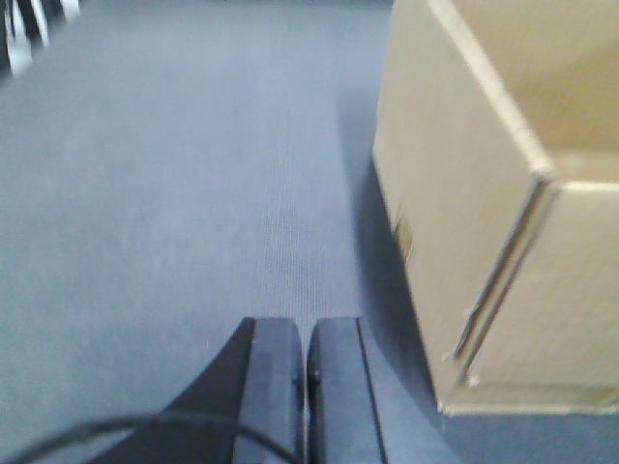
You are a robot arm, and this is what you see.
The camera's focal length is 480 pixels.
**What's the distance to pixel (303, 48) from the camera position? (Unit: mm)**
I'd estimate 784 mm.

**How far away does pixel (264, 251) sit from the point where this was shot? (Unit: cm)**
Maybe 43.9 cm.

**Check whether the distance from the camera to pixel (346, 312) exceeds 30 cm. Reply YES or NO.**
YES.

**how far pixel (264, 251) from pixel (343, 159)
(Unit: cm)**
That's roughly 17.7 cm.

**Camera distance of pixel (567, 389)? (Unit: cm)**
It's roughly 31.3 cm from the lens.

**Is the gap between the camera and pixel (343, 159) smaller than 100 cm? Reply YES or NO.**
YES.

